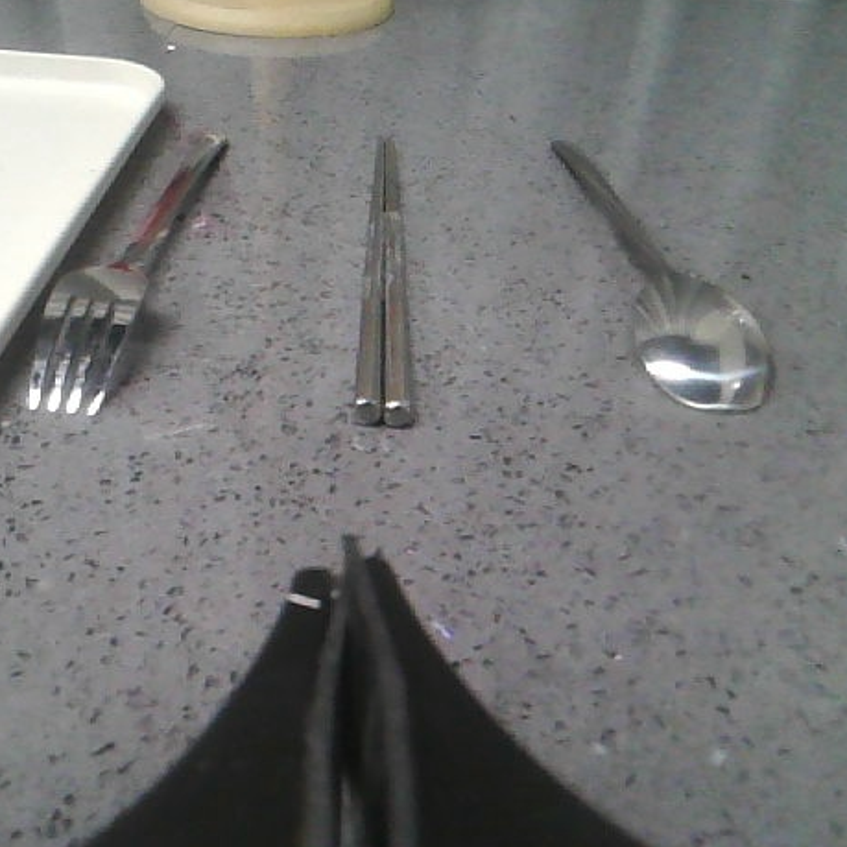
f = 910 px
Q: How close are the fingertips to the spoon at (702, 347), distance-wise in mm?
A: 178 mm
